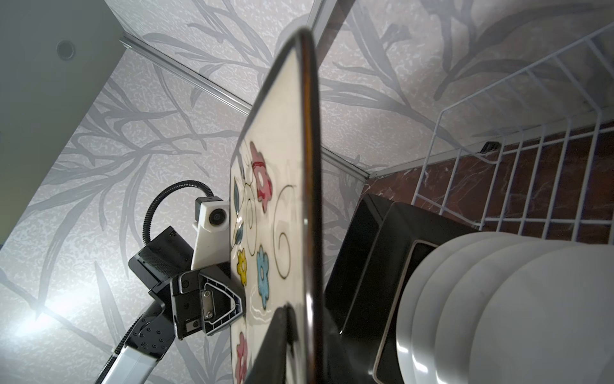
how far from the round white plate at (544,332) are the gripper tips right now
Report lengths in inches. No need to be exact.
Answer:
About 6in from the round white plate at (544,332).
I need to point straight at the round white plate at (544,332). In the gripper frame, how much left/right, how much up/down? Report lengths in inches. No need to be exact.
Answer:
Shift 6in right and 2in down.
